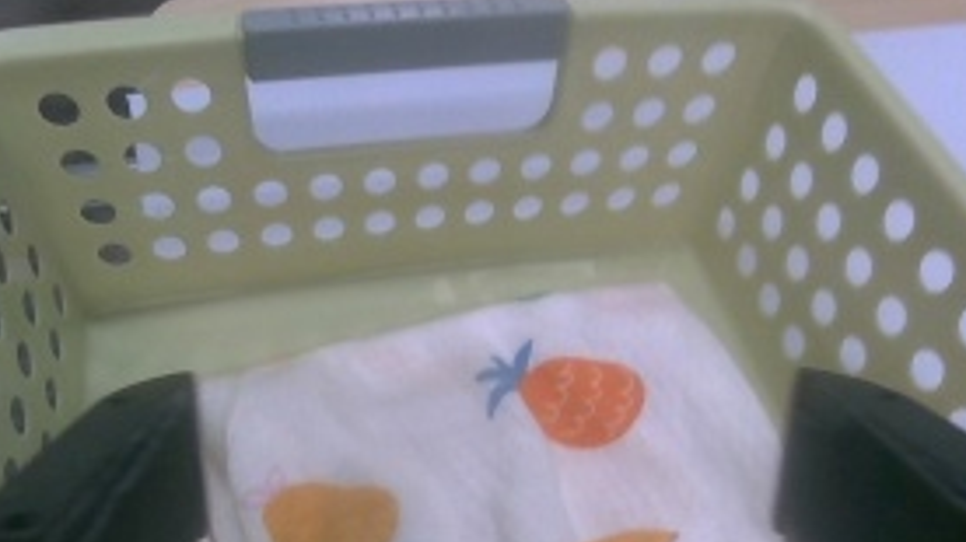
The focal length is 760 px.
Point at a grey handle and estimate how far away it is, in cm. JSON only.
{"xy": [404, 36], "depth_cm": 17.7}
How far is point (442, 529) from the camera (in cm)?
16.7
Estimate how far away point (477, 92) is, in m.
0.219
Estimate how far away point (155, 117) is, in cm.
17.9
